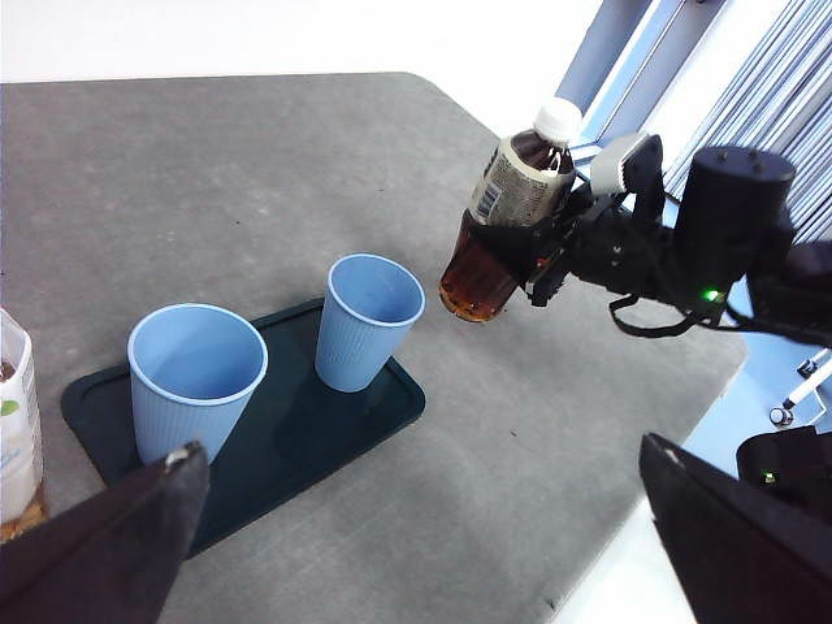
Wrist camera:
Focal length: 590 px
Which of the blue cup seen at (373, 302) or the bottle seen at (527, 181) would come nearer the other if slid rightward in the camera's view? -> The blue cup.
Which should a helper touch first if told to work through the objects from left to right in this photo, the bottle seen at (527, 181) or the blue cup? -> The blue cup.
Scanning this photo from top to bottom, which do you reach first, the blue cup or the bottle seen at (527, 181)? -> The bottle.
